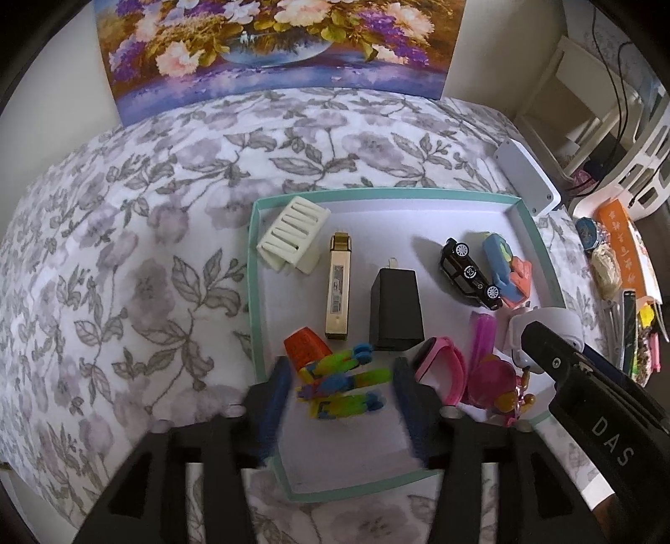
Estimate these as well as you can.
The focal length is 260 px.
Question: In this image, which is closer: the multicoloured plastic linked toy at (341, 383) or pixel (197, 365)?
Answer: The multicoloured plastic linked toy at (341, 383).

Question: How far is the teal-rimmed white cardboard tray at (532, 234) from me, looking through this camera? Don't use digits.
Answer: Nine inches.

Question: Given pixel (264, 240) and pixel (167, 426), return the one farther from the camera.
Answer: Pixel (264, 240).

Question: Report the depth value at pixel (398, 234). Don't use digits.
Answer: Nine inches.

Question: Which is at less depth: pixel (216, 282) or pixel (495, 442)?
Answer: Pixel (495, 442).

